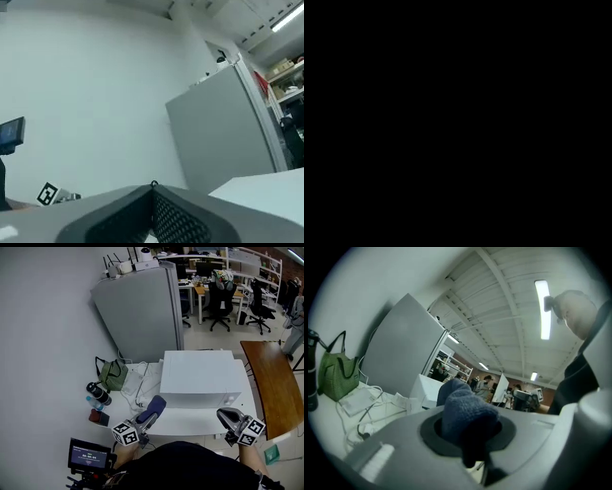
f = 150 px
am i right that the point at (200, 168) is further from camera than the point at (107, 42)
Nope

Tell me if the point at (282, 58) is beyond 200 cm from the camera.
Yep

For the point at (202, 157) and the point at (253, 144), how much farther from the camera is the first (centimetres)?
20.3

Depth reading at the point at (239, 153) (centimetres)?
64.1

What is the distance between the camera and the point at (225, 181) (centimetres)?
69.2

